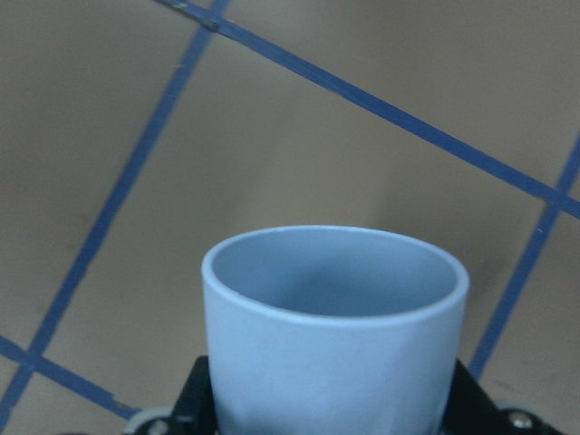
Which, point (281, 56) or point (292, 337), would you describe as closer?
point (292, 337)

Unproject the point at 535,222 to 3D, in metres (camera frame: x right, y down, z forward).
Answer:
(0.155, 0.002, 0.267)

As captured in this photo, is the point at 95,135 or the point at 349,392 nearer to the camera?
the point at 349,392

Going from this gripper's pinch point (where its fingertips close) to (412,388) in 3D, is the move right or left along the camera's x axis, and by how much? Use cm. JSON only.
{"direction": "right", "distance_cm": 2.3}

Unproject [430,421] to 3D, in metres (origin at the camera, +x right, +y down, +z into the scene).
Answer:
(0.043, 0.063, 0.130)

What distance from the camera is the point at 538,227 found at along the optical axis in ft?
0.88

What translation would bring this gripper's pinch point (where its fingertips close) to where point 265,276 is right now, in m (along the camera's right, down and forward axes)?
(-0.023, -0.033, 0.017)

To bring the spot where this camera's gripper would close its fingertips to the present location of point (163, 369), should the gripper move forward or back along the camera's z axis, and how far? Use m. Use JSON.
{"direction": "forward", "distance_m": 0.097}

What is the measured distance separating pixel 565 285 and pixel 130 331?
0.27 metres

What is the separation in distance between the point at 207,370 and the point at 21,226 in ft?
0.63

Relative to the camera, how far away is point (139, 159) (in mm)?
264

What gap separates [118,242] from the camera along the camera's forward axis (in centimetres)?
26.1

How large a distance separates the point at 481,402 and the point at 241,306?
0.235 ft

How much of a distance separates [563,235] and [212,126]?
233 mm

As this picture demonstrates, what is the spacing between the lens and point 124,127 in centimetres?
26.5

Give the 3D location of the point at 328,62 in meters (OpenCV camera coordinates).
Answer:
(0.024, -0.100, 0.270)

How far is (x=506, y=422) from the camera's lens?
10.5 cm

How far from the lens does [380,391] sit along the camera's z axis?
0.12m

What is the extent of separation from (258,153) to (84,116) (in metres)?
0.11

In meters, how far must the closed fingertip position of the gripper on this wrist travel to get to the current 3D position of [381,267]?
0.05

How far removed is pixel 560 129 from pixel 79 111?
0.31 meters

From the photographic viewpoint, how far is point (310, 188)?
0.27m

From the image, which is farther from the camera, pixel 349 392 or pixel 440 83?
pixel 440 83

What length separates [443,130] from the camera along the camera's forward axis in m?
0.27

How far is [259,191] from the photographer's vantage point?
265mm
